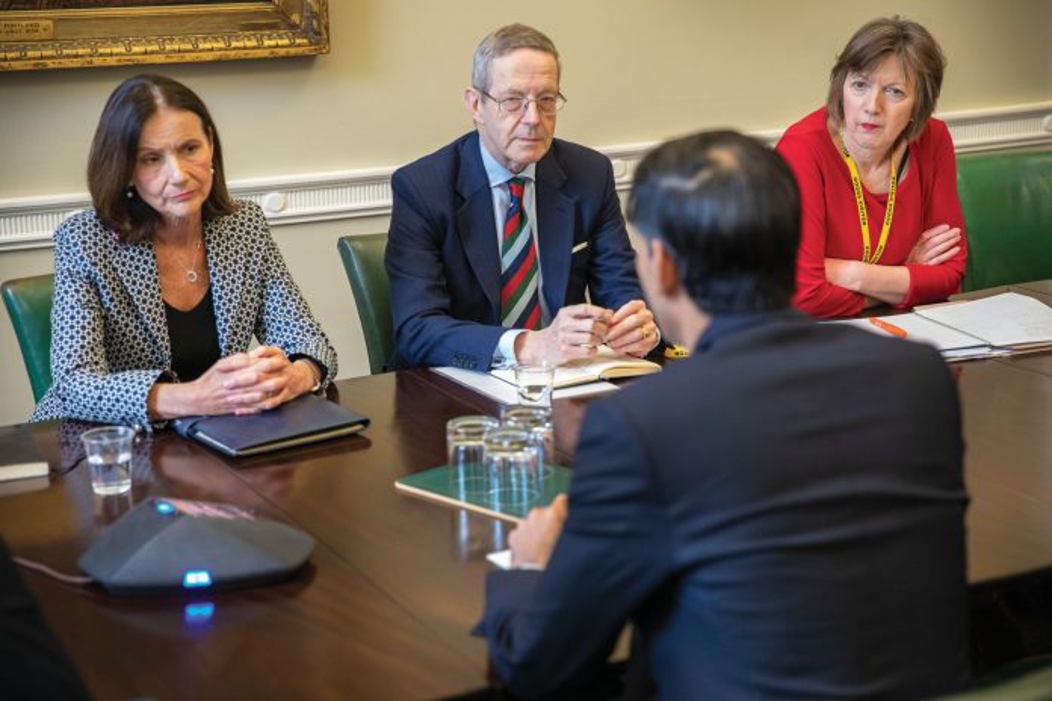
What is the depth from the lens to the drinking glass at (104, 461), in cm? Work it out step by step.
Edges: (108, 425), (108, 496)
Physical size across the line of sight ≈ 11.5 cm
Size in pixels = 496 - 425 = 71 px
Focal length ≈ 1400 px
Depth = focal length × physical size / size in pixels = 1400 × 11.5 / 71 = 226.8 cm
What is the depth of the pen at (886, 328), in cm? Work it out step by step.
Edges: (869, 318), (908, 336)
Physical size across the line of sight ≈ 9.6 cm
Size in pixels = √((908 - 869)² + (336 - 318)²) = 43 px
Depth = focal length × physical size / size in pixels = 1400 × 9.6 / 43 = 312.6 cm
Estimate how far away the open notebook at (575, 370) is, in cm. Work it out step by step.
Edges: (506, 381), (651, 361)
Physical size across the line of sight ≈ 30.5 cm
Size in pixels = √((651 - 506)² + (381 - 361)²) = 146 px
Depth = focal length × physical size / size in pixels = 1400 × 30.5 / 146 = 292.5 cm
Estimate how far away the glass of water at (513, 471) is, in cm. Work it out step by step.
Edges: (517, 427), (517, 516)
Physical size across the line of sight ≈ 14.3 cm
Size in pixels = 516 - 427 = 89 px
Depth = focal length × physical size / size in pixels = 1400 × 14.3 / 89 = 224.9 cm
